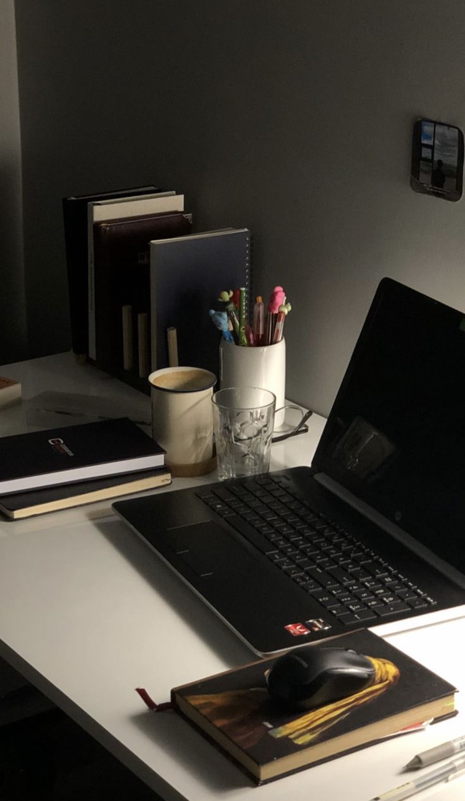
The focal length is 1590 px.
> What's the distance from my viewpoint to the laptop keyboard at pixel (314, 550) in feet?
5.1
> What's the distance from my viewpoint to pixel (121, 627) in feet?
4.8
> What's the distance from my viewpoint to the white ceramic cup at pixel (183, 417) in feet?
5.7
